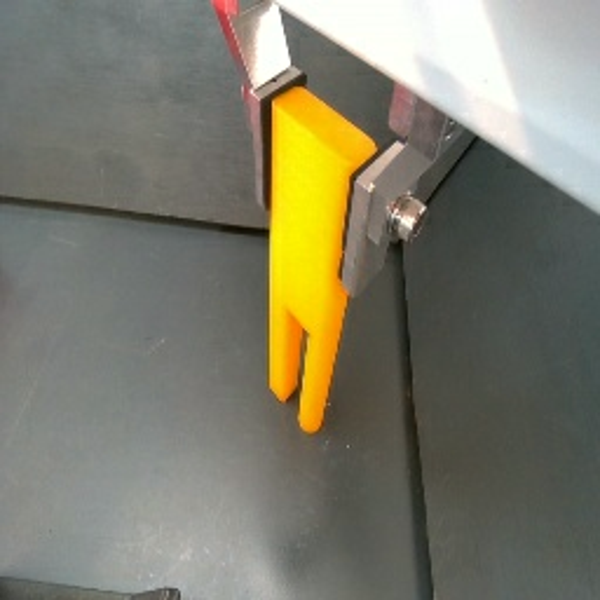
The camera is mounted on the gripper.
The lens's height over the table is 22 cm.
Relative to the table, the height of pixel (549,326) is 7 cm.
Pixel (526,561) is 4 cm above the table.
